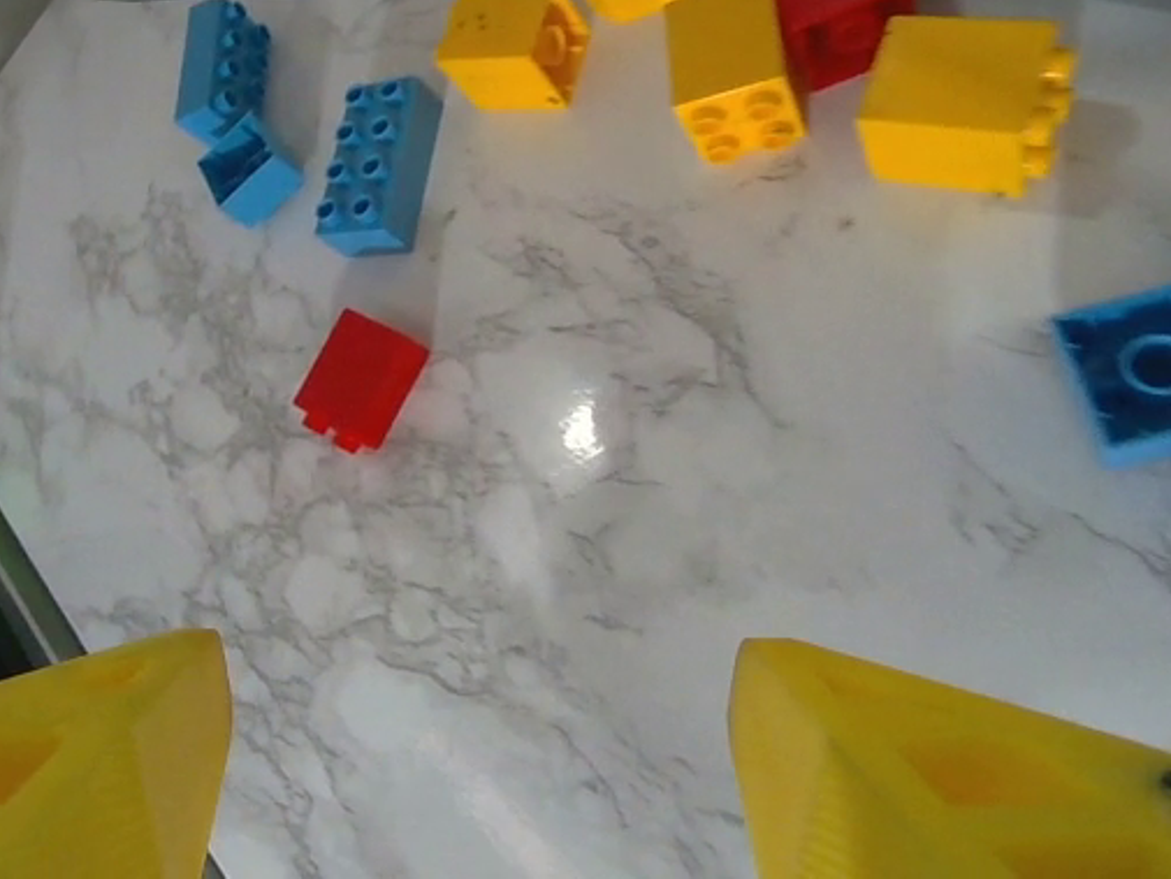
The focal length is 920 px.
First claim: the blue brick located at [369, 207] is closer to the camera than the blue lego located at [1142, 351]. Second claim: the blue lego located at [1142, 351] is closer to the camera than the blue brick located at [369, 207]. Which should be rejected, the second claim or the first claim? Return JSON.
Answer: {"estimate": "the first claim"}
If you had to point to where the blue brick located at [369, 207] is, would you point right or left of centre? Return JSON.
Answer: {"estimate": "left"}
Scanning the image like a line of Arabic text, which would you come to first, the blue brick located at [369, 207] or the blue lego located at [1142, 351]? Return JSON.
Answer: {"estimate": "the blue lego"}
If a depth cutoff kept only the closer of the blue lego located at [1142, 351] and the blue brick located at [369, 207], would the blue lego located at [1142, 351] be cut out? Return JSON.
Answer: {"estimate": "no"}
